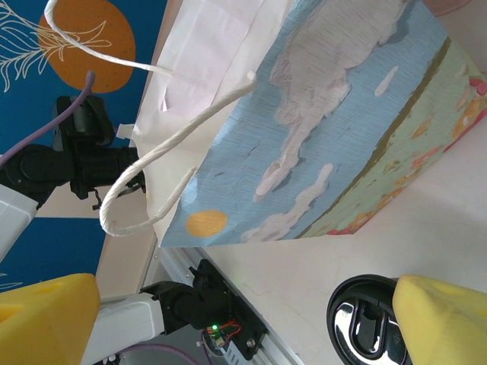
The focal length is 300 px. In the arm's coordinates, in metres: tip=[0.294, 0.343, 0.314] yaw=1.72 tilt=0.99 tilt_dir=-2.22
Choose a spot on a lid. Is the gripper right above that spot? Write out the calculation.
Lid: pixel (364, 332)
Spot straight below the gripper: (464, 252)
Gap right in the image ≈ -0.051 m
Gap up in the image ≈ -0.060 m
Image right, in the arm's axes = (cos(yaw), sin(yaw)) = (cos(1.72), sin(1.72)) = (-0.149, 0.989)
Image up, in the arm's axes = (-sin(yaw), cos(yaw)) = (-0.989, -0.149)
Move = gap right × image right + gap up × image up = -0.051 × (-0.149, 0.989) + (-0.060) × (-0.989, -0.149) = (0.067, -0.041) m
New position = tip + move = (0.294, 0.343) + (0.067, -0.041) = (0.361, 0.302) m
Length of the move = √(0.067² + (-0.041)²) = 0.079 m
Lined up (within 0.02 m)? 0.079 ≥ 0.02, so no
